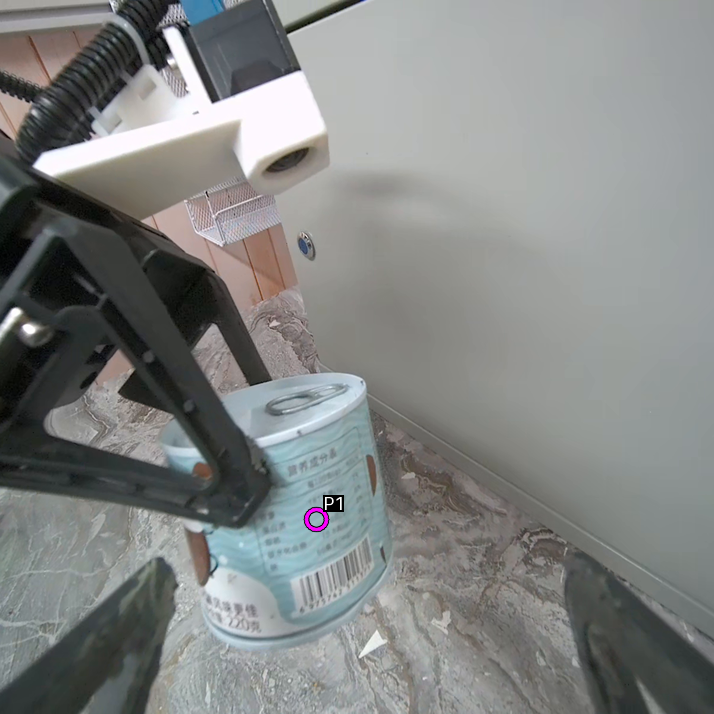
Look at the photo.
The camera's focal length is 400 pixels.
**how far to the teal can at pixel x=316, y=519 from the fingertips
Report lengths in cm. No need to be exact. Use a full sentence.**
From the end effector fingertips to the teal can at pixel x=316, y=519 it is 3cm.

